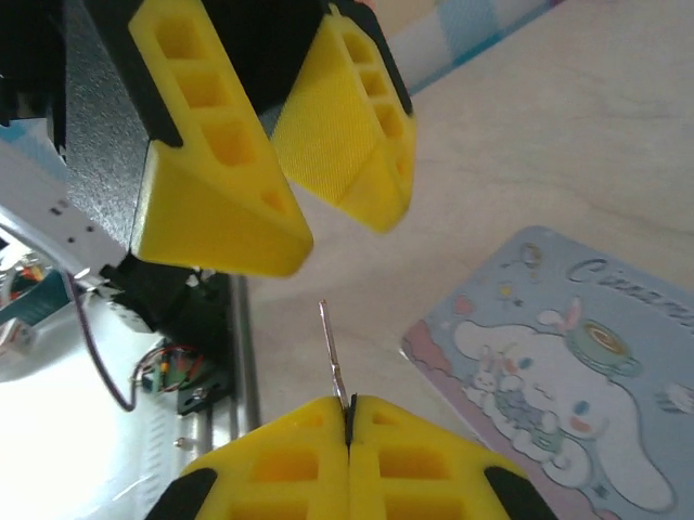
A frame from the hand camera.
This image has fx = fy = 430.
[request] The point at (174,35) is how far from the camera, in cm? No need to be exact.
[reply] 9
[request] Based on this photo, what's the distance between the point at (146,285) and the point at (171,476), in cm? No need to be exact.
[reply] 18
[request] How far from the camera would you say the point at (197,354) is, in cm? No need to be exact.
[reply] 48
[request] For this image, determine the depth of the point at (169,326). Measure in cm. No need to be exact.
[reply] 45
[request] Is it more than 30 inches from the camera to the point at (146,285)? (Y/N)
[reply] N
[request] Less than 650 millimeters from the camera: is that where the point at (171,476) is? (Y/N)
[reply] Y
